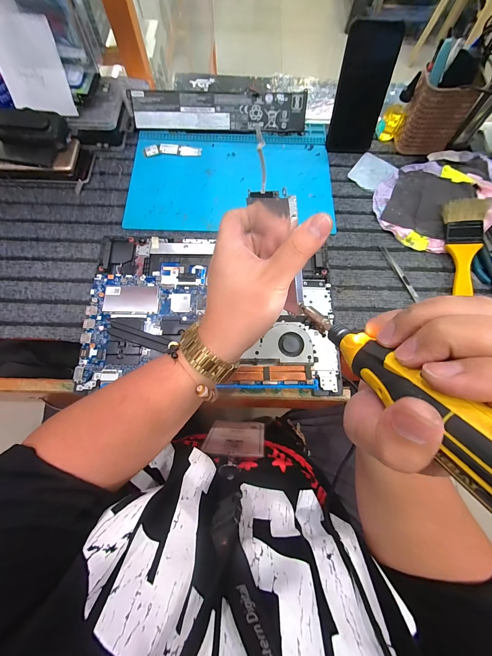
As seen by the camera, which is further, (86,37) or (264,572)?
(86,37)

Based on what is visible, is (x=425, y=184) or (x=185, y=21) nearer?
(x=425, y=184)

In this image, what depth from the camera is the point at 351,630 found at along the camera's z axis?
204 mm

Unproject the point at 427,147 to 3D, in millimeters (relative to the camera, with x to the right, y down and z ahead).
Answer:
(333, -331, 508)

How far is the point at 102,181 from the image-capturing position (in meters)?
0.48

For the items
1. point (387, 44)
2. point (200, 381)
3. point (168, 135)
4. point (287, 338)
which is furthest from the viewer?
point (168, 135)

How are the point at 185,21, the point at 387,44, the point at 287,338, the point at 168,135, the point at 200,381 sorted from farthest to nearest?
the point at 185,21 → the point at 168,135 → the point at 387,44 → the point at 287,338 → the point at 200,381

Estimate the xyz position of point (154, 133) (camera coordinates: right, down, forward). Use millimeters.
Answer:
(-172, -364, 517)

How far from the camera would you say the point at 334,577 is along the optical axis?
243 millimetres

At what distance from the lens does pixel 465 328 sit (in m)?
0.12

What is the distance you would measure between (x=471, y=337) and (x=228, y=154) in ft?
1.70

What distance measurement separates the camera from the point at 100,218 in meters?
0.46

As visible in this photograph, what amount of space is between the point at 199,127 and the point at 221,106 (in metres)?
0.05

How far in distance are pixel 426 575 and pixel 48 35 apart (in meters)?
0.79

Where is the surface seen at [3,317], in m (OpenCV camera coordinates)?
(-0.350, -0.015, 0.399)

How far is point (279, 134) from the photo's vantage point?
528 mm

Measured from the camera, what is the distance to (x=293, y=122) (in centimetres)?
50.9

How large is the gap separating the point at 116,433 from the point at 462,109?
2.233ft

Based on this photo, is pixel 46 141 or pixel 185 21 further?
pixel 185 21

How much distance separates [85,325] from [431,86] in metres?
0.63

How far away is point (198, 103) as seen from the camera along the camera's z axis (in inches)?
19.58

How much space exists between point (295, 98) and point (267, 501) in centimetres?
64.4

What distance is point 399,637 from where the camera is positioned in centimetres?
20.6
